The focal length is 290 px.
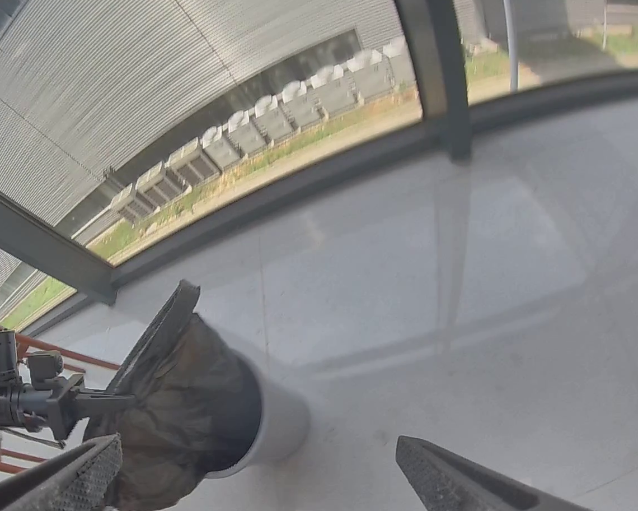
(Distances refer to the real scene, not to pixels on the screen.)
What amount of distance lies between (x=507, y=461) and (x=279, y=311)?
0.62 metres

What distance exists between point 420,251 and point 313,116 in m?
0.48

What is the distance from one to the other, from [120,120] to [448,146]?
0.93 meters

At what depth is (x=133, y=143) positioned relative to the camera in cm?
75.0

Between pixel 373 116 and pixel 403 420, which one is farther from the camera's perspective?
pixel 373 116

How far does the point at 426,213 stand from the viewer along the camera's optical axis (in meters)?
0.76

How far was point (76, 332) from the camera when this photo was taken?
1.11 m

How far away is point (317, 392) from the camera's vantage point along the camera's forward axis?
61.2 centimetres

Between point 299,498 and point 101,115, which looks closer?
point 299,498

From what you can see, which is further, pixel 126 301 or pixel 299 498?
pixel 126 301

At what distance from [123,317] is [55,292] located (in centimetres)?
69.8

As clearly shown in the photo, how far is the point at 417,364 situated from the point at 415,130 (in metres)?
0.67

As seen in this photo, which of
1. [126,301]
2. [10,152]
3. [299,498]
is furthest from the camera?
[126,301]

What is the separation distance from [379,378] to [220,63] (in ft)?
2.76

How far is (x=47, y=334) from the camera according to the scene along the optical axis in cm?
125.7

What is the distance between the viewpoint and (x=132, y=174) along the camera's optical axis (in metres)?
0.83

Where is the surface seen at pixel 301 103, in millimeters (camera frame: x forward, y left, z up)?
(789, 36, 427)

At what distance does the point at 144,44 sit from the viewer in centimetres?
56.3

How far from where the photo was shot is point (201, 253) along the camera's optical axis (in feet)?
3.32

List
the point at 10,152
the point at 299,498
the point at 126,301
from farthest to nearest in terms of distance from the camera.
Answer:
the point at 126,301, the point at 10,152, the point at 299,498

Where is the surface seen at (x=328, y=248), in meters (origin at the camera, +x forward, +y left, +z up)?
(0.810, -0.027, 0.020)

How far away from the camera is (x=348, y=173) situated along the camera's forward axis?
35.07 inches

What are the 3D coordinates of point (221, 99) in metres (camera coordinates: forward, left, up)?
(0.735, 0.249, 0.438)
